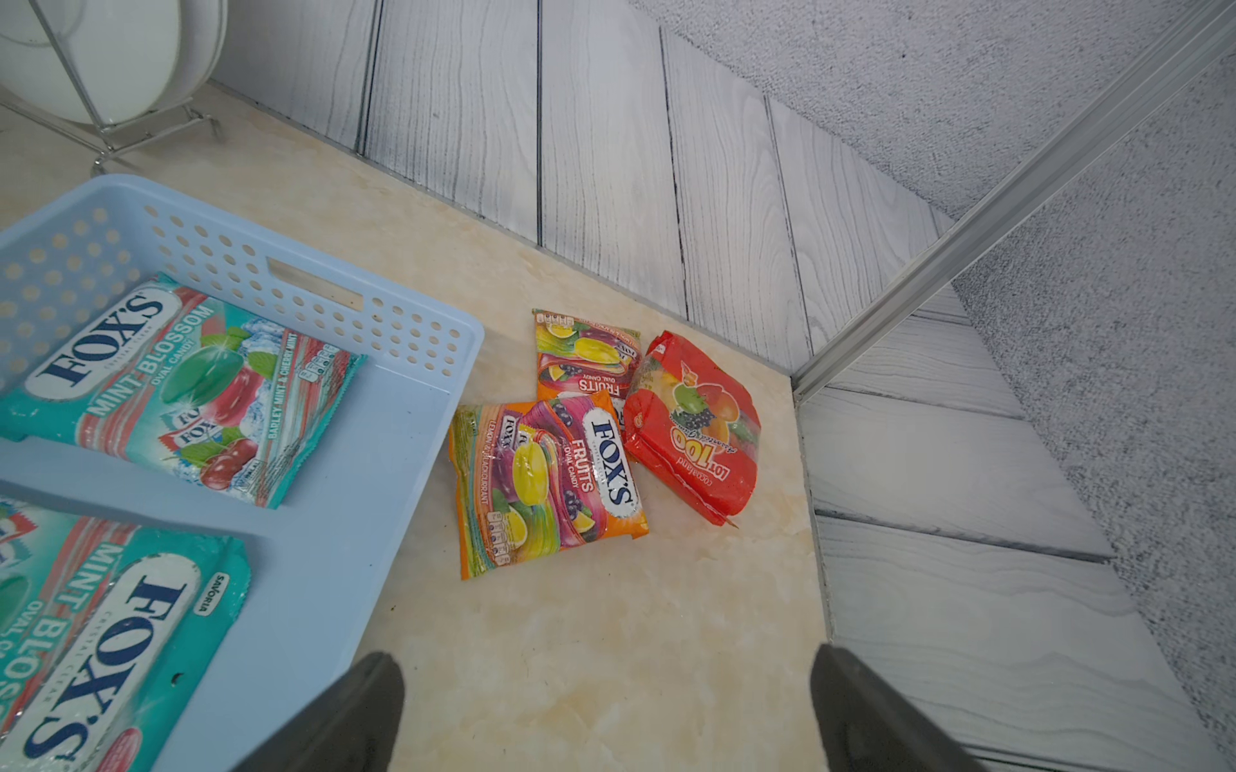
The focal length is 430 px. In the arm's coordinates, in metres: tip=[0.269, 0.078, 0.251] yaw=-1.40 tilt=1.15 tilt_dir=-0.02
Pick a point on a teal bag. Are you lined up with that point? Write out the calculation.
Teal bag: at (122, 599)
Where the gripper would land if lowered straight down: (465, 727)
Gap right in the image ≈ -0.187 m
Gap up in the image ≈ 0.045 m
Image right, in the arm's axes = (cos(yaw), sin(yaw)) = (cos(-1.40), sin(-1.40)) = (0.170, -0.985)
Image up, in the arm's axes = (-sin(yaw), cos(yaw)) = (0.985, 0.170)
Move = gap right × image right + gap up × image up = -0.187 × (0.170, -0.985) + 0.045 × (0.985, 0.170) = (0.013, 0.192) m
New position = tip + move = (0.269, 0.078) + (0.013, 0.192) = (0.282, 0.270) m
Distance to move = √(0.013² + 0.192²) = 0.192 m
Lined up (within 0.02 m)? 0.192 ≥ 0.02, so no
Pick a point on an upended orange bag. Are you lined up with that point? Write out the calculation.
Upended orange bag: at (692, 422)
Where the gripper would land if lowered straight down: (465, 727)
Gap right in the image ≈ 0.159 m
Gap up in the image ≈ 0.226 m
Image right, in the arm's axes = (cos(yaw), sin(yaw)) = (cos(-1.40), sin(-1.40)) = (0.170, -0.985)
Image up, in the arm's axes = (-sin(yaw), cos(yaw)) = (0.985, 0.170)
Move = gap right × image right + gap up × image up = 0.159 × (0.170, -0.985) + 0.226 × (0.985, 0.170) = (0.250, -0.118) m
New position = tip + move = (0.269, 0.078) + (0.250, -0.118) = (0.519, -0.040) m
Distance to move = √(0.250² + (-0.118)²) = 0.276 m
Lined up (within 0.02 m)? 0.276 ≥ 0.02, so no
